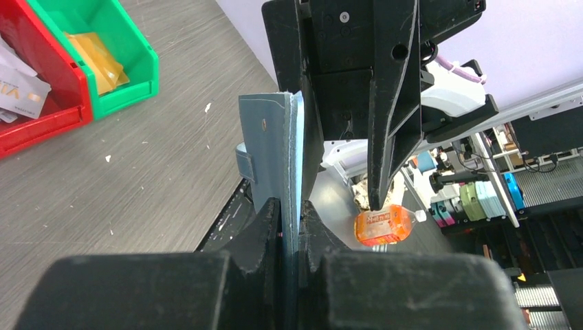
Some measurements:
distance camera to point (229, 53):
72.0 centimeters
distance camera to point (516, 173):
429.1 centimeters
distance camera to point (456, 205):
419.5 centimeters
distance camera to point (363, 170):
95.2 centimeters
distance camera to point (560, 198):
391.6 centimeters
